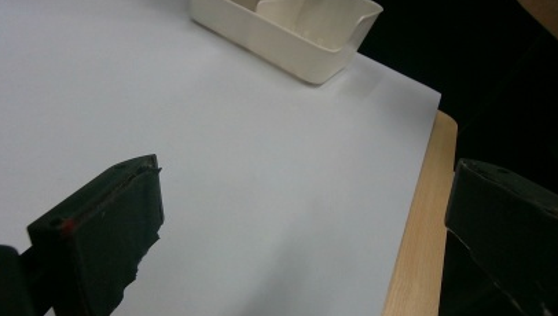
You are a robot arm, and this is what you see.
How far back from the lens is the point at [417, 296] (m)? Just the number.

0.200

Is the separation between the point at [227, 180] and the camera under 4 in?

no

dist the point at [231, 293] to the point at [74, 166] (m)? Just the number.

0.129

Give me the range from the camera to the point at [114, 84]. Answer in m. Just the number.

0.263

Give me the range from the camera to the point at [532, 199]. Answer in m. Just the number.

0.066

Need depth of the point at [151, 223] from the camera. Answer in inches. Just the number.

3.4

